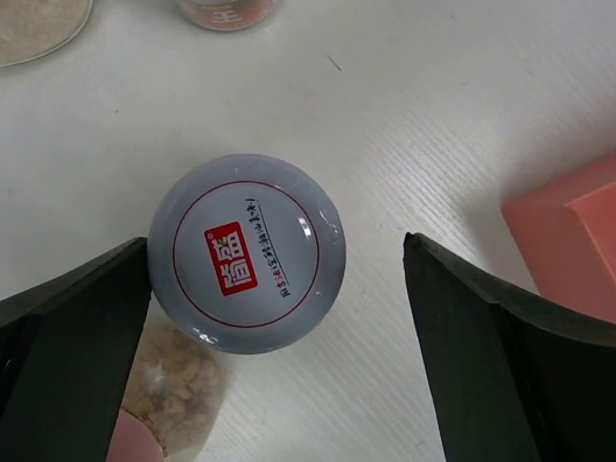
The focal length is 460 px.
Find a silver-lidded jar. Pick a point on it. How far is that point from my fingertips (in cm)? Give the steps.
Where the fingertips would meet: at (278, 245), depth ≈ 14.9 cm
Silver-lidded jar: at (246, 252), depth ≈ 13.8 cm
Ahead = object depth - fingertip depth = 13.8 - 14.9 = -1.1 cm
Right of the fingertips ≈ -0.9 cm
Down from the fingertips ≈ 0.1 cm
Total distance = √(ahead² + right² + down²) = √((-1.1)² + (-0.9)² + 0.1²) = 1.4 cm
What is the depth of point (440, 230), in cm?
23.3
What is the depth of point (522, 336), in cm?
7.4
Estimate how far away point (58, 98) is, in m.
0.236
